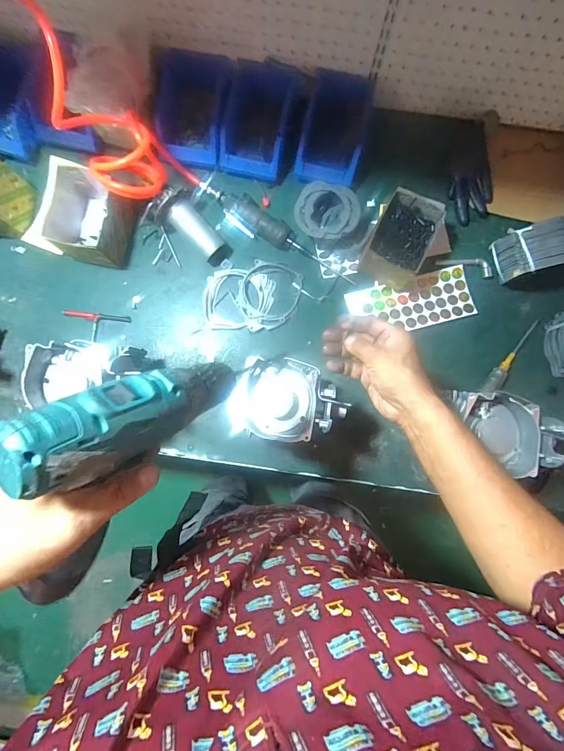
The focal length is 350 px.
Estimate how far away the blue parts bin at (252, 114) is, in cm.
67.3
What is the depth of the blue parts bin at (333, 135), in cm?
66.9
